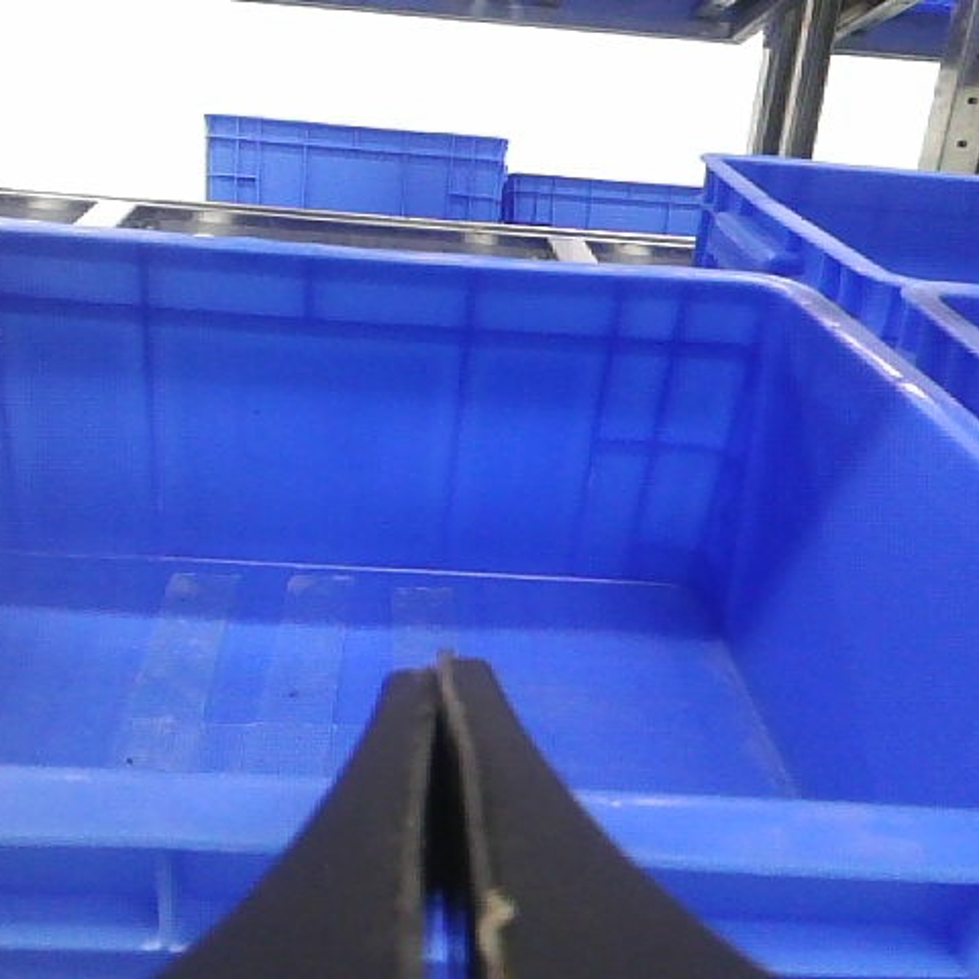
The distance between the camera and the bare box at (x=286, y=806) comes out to 15.4 cm.
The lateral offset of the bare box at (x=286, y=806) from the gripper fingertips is 2.4 cm to the left.
